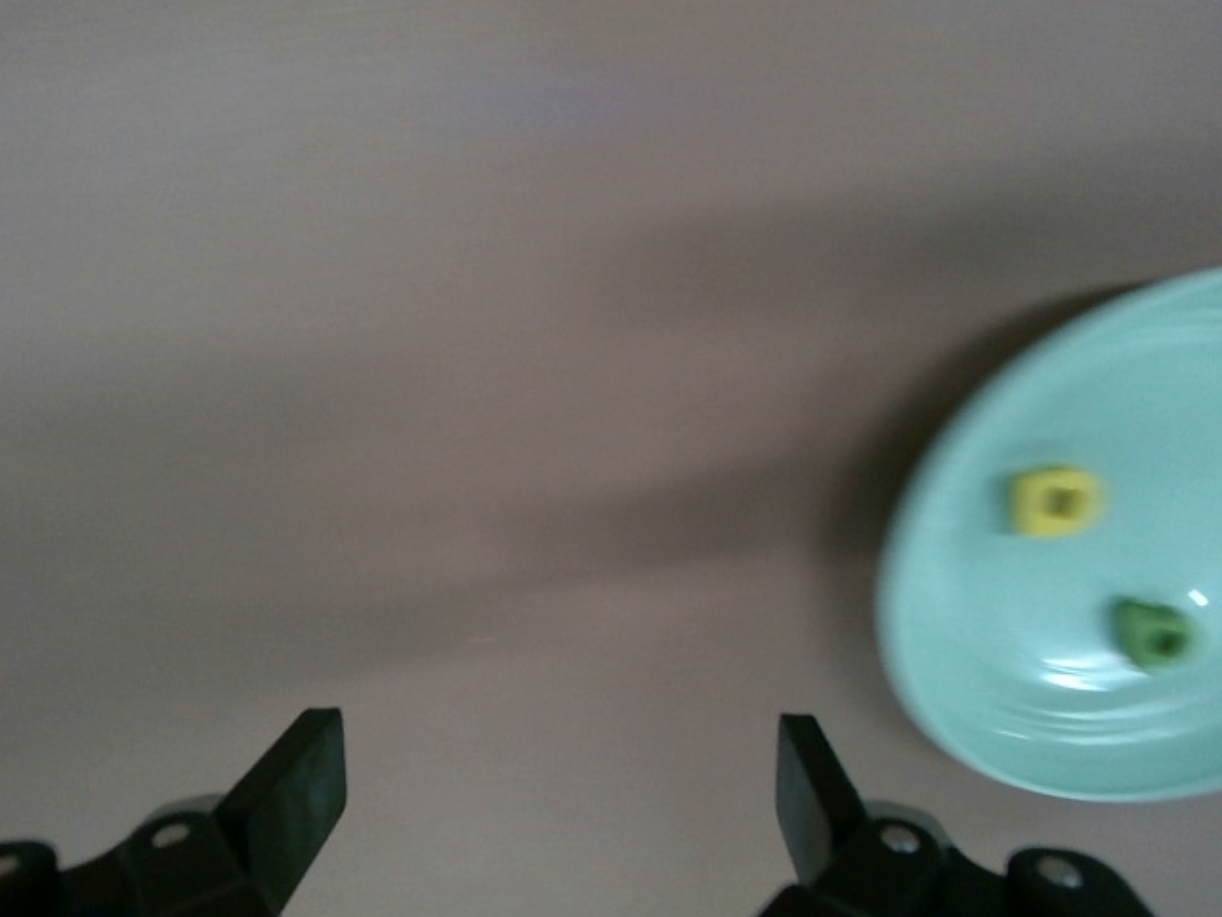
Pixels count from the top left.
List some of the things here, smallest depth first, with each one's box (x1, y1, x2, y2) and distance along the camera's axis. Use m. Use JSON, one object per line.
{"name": "yellow bead", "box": [1010, 466, 1104, 539], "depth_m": 0.247}
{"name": "turquoise plate", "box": [878, 271, 1222, 800], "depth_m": 0.270}
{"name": "green bead", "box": [1115, 600, 1197, 671], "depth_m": 0.271}

